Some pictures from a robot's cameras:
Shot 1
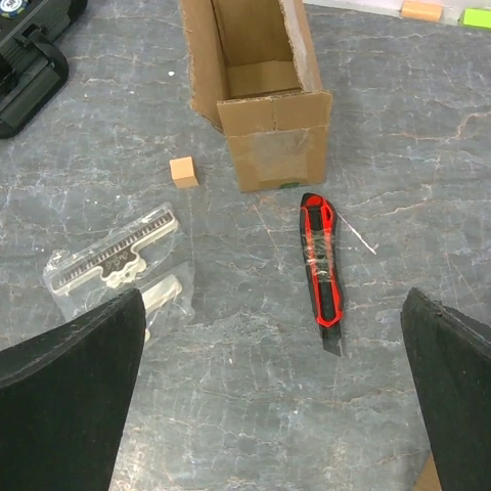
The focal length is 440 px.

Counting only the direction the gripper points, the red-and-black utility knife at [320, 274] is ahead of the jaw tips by 17.8 centimeters.
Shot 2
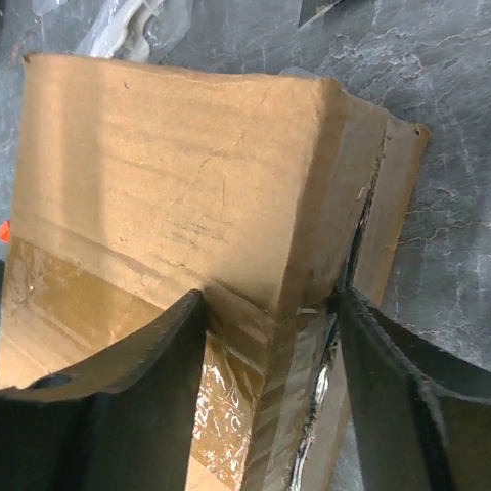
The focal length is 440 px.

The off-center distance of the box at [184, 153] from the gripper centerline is 2.9 centimeters to the left.
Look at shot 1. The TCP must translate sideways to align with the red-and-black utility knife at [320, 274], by 4.4 centimeters to the right.
